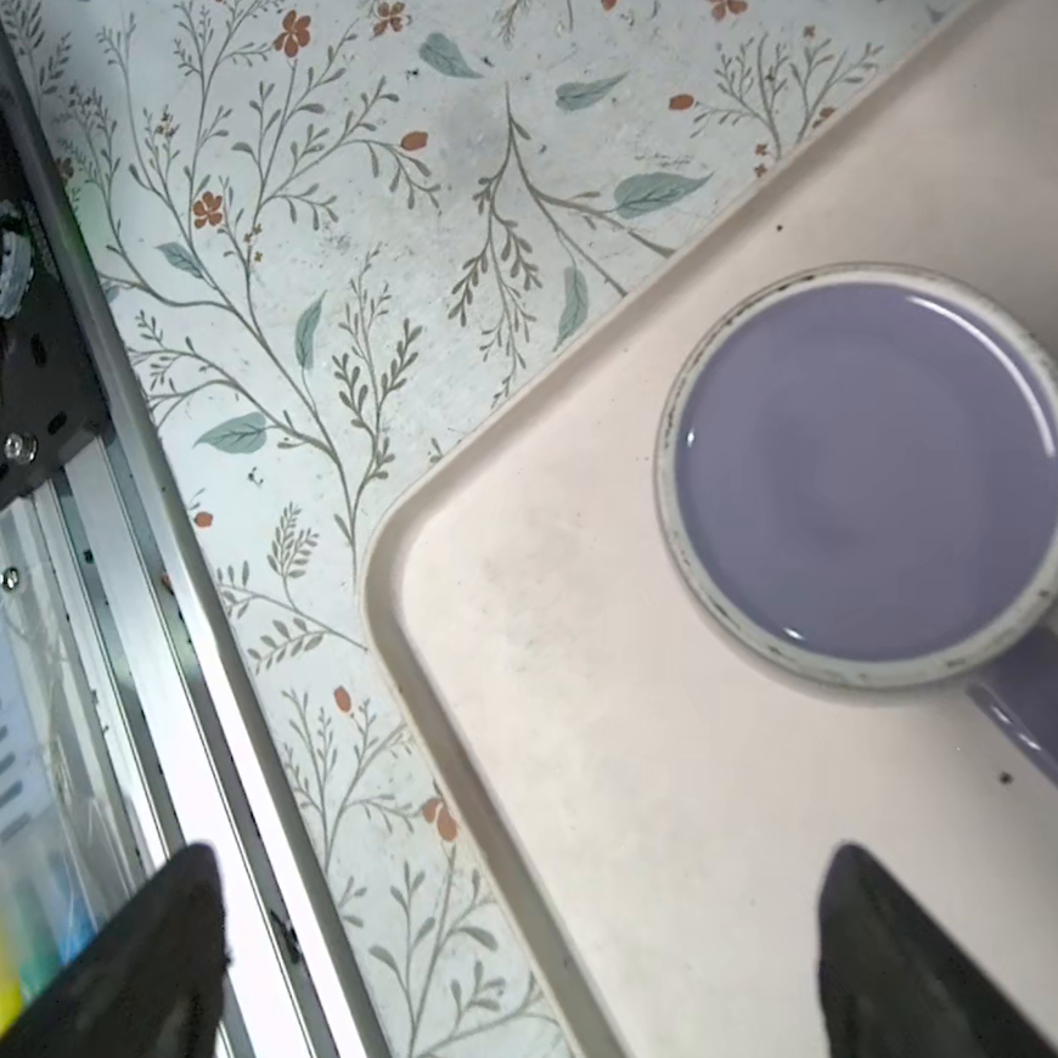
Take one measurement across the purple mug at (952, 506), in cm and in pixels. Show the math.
Physical size: about 6.0 cm
Opposite edges: (867, 691), (1030, 338)
Size in pixels = sqrt((1030 - 867)^2 + (691 - 338)^2) = 389 px
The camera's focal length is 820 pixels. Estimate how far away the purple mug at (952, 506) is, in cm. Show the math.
Depth = focal length * physical size / size in pixels = 820 * 6.0 / 389 = 12.6 cm
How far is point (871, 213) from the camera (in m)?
0.238
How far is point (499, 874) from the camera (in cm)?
23.1
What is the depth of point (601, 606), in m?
0.245
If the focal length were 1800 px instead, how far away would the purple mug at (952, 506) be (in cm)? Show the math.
Depth = focal length * physical size / size in pixels = 1800 * 6.0 / 389 = 27.8 cm
